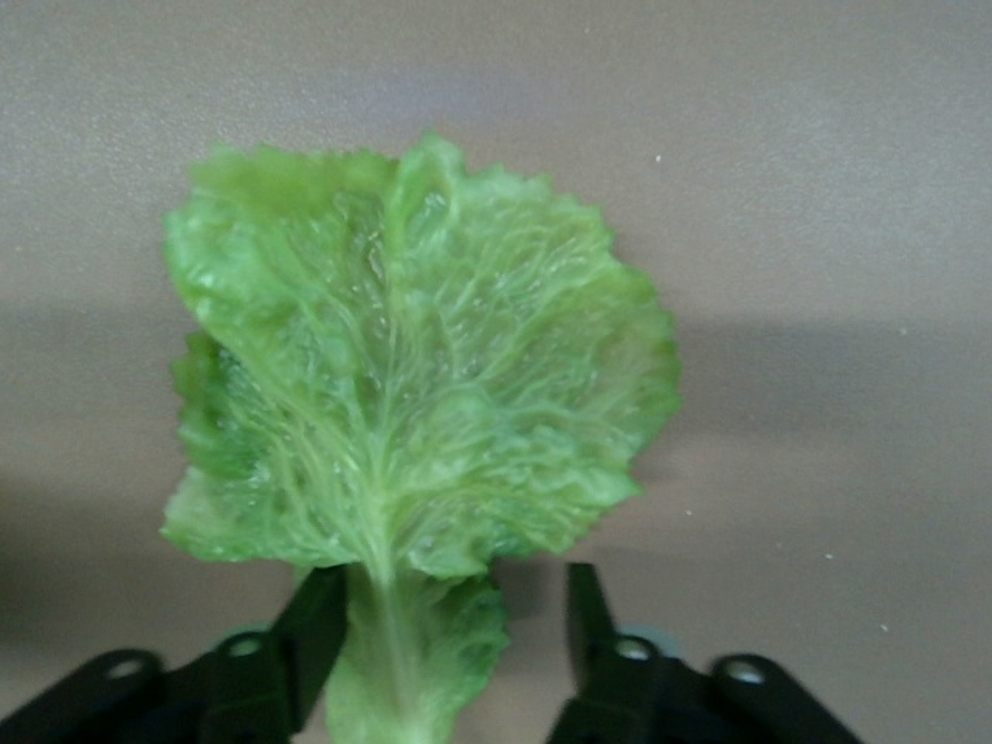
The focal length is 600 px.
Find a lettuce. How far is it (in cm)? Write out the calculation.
Position in the image: (425, 378)
Opposite edges: (179, 436), (648, 441)
Size in pixels = √((648 - 179)² + (441 - 436)²) = 469 px
True size ≈ 9.8 cm
Depth = focal length · true size / size in pixels = 600 · 9.8 / 469 = 12.5 cm
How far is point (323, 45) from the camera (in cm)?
13.7
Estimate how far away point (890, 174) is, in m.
0.146
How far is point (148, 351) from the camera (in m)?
0.148
